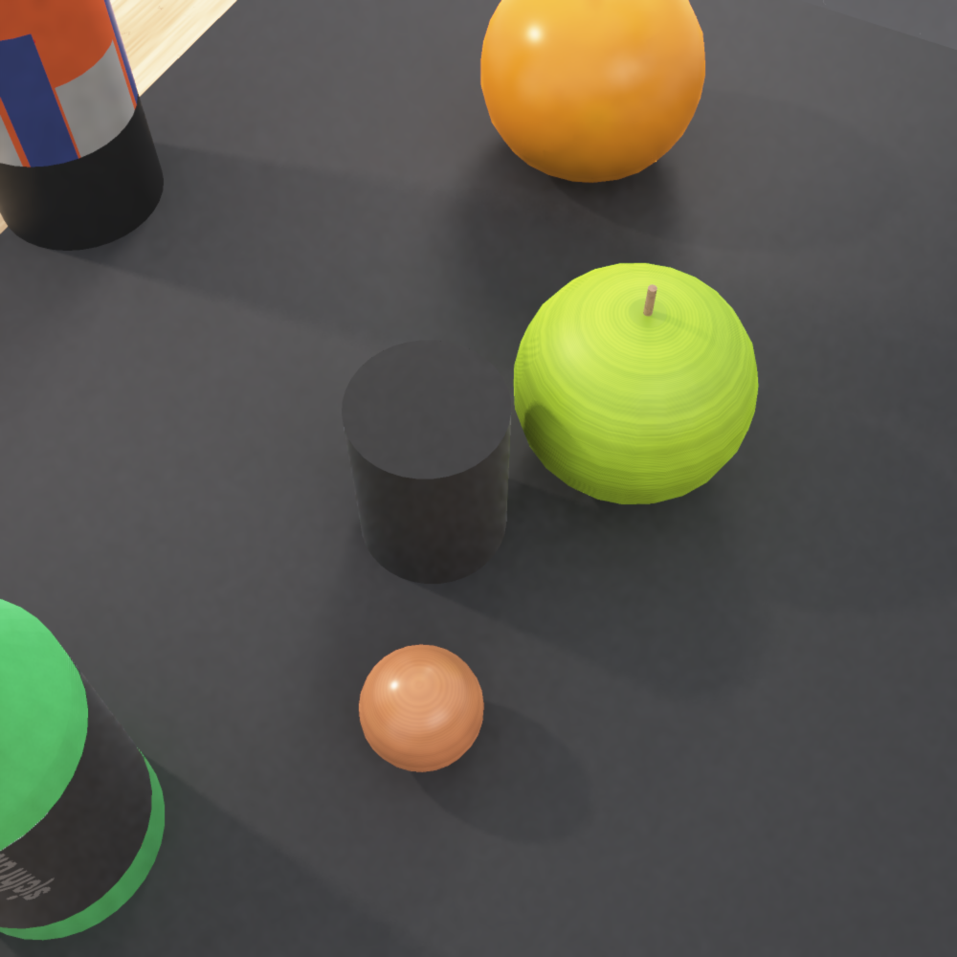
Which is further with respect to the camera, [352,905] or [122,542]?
[122,542]

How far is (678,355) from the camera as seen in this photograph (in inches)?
12.34

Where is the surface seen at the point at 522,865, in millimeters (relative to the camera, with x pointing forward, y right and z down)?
(306, 11, 101)

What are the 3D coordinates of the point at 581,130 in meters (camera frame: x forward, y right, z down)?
(0.389, 0.034, -0.116)

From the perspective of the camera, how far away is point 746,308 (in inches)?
15.93

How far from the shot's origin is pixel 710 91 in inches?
18.23

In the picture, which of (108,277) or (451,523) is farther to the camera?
(108,277)

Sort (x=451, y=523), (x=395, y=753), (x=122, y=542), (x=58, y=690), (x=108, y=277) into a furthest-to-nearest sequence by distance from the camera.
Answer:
1. (x=108, y=277)
2. (x=122, y=542)
3. (x=451, y=523)
4. (x=395, y=753)
5. (x=58, y=690)

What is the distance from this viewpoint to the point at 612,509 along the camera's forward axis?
1.189 ft

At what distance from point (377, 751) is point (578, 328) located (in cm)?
12.6

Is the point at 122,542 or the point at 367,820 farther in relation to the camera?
the point at 122,542

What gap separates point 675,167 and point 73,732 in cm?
30.6

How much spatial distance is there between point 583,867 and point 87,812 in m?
0.127

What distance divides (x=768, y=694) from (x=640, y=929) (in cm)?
7.5

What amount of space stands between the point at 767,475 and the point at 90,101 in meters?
0.247

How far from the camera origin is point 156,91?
463mm

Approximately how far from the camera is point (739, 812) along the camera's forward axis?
31.3 centimetres

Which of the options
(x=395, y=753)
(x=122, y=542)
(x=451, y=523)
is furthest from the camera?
(x=122, y=542)

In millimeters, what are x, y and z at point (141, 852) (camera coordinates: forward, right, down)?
(295, -85, 94)

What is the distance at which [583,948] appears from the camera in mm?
295

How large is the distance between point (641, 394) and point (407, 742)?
0.359 feet

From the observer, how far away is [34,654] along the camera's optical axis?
238 millimetres

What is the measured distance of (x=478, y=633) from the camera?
34.0 cm
